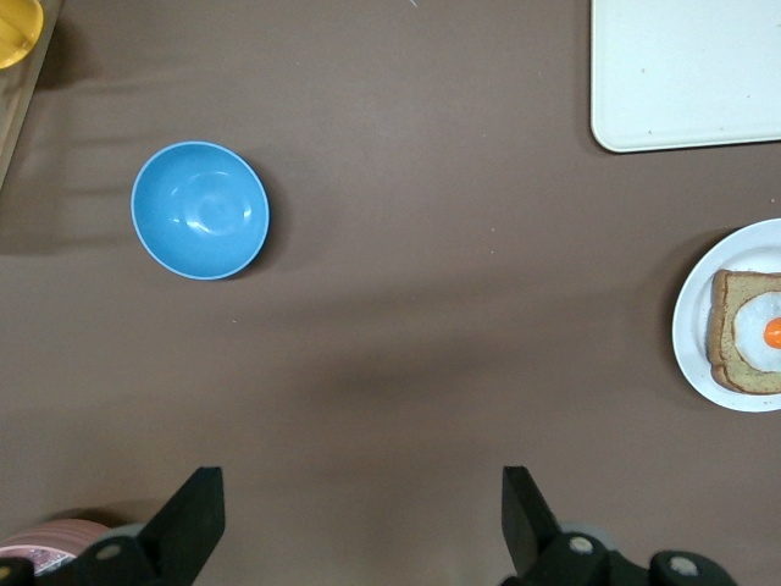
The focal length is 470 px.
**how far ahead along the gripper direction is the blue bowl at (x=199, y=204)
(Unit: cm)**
35 cm.

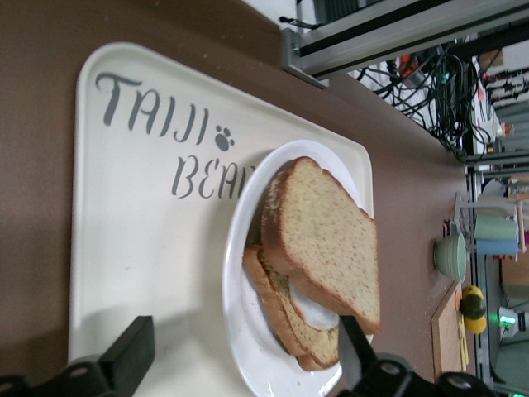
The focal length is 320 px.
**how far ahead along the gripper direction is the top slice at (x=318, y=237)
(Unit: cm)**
8 cm.

